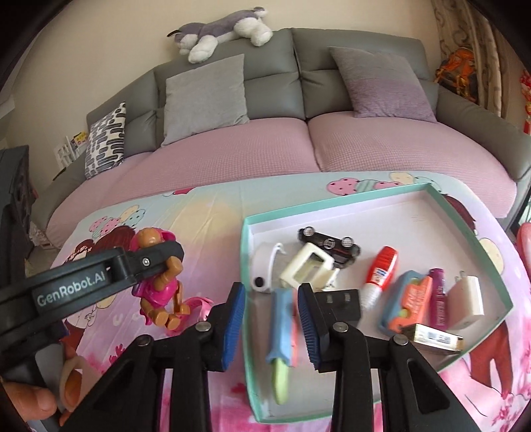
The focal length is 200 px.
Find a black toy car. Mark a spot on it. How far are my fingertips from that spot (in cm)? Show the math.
Where the fingertips would meet: at (270, 291), depth ≈ 12.9 cm
Black toy car: at (343, 251), depth ≈ 19.6 cm
Ahead = object depth - fingertip depth = 19.6 - 12.9 = 6.7 cm
Right of the fingertips ≈ 7.4 cm
Down from the fingertips ≈ -2.0 cm
Straight-line distance = √(ahead² + right² + down²) = √(6.7² + 7.4² + (-2.0)²) = 10.2 cm
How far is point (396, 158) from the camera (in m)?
0.387
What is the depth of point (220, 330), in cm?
7.9
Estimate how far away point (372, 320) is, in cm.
16.5
